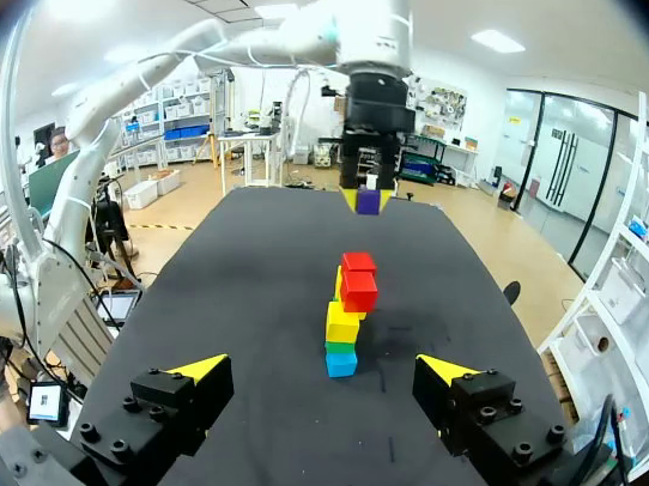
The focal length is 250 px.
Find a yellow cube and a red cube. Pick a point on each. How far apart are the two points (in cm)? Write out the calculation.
Yellow cube: at (341, 329), depth ≈ 24.7 cm
Red cube: at (357, 287), depth ≈ 23.9 cm
Offset in the image plane ≈ 4.5 cm
Depth offset = 24.7 - 23.9 = 0.8 cm
Straight-line distance = sqrt(offset in the image plane^2 + depth offset^2) = sqrt(4.5^2 + 0.8^2) = 4.6 cm
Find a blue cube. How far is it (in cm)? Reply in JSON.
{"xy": [341, 363], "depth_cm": 27.0}
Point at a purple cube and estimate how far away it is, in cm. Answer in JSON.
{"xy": [368, 198], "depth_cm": 32.4}
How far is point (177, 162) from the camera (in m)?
3.783
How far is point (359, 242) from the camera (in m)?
0.539
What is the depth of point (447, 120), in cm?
357.9
